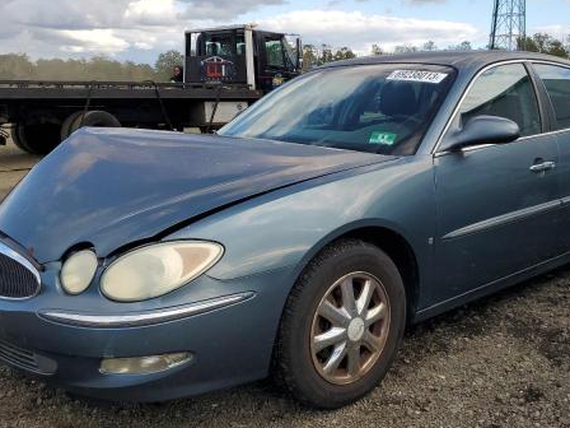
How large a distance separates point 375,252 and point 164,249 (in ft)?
3.02

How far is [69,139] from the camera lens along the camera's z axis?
344cm

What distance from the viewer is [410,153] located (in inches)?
117

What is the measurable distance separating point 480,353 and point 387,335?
27.1 inches

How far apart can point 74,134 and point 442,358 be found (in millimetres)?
2237

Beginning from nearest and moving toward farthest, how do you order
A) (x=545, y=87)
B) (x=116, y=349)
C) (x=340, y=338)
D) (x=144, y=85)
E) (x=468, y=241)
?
1. (x=116, y=349)
2. (x=340, y=338)
3. (x=468, y=241)
4. (x=545, y=87)
5. (x=144, y=85)

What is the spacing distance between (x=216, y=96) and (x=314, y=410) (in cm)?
1101

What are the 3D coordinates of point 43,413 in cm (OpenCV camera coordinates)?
(-101, 83, 278)

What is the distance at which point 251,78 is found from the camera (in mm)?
14725

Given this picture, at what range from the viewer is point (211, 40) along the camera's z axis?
1533cm

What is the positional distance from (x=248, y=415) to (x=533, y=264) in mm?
1886

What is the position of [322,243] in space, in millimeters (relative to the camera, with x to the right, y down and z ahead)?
(147, 117, 2529)

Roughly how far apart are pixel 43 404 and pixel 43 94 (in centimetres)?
886

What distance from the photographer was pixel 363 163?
2852 mm

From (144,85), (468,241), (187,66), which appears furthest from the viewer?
(187,66)

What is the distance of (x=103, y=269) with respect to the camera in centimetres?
228

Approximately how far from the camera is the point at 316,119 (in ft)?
11.5

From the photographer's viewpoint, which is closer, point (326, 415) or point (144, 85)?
point (326, 415)

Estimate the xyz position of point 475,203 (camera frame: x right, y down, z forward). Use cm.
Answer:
(93, -5, 314)

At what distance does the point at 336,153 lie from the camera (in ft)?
9.78

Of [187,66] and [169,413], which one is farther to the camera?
[187,66]

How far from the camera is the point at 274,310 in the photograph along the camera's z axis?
2.42 m

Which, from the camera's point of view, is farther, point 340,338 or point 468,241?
point 468,241
